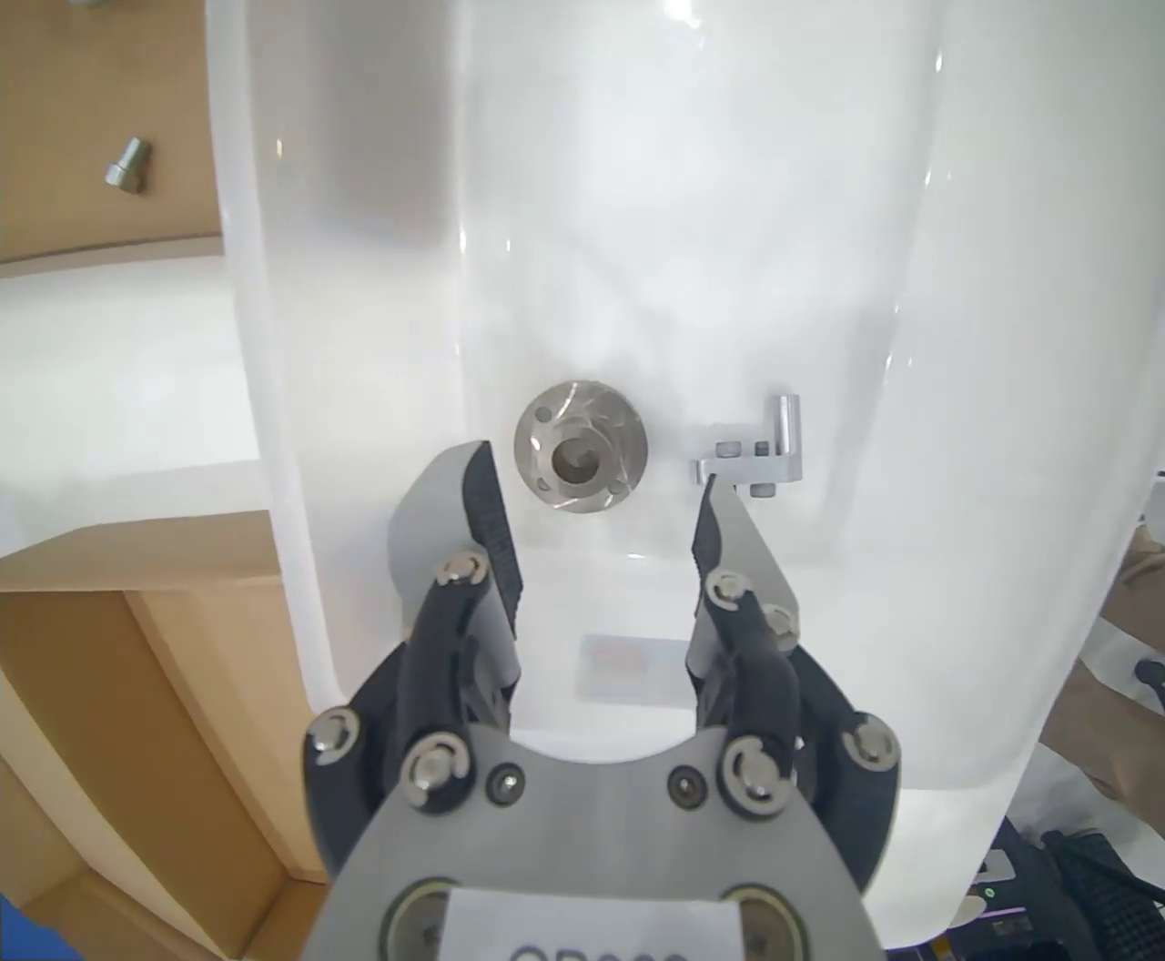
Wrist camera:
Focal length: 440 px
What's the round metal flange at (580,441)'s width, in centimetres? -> Close to 5.3 centimetres.
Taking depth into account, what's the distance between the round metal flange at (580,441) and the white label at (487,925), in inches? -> Just about 5.7 inches.
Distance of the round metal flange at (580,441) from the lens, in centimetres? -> About 17.3 centimetres from the camera.
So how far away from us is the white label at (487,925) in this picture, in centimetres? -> I'd say 4.8 centimetres.
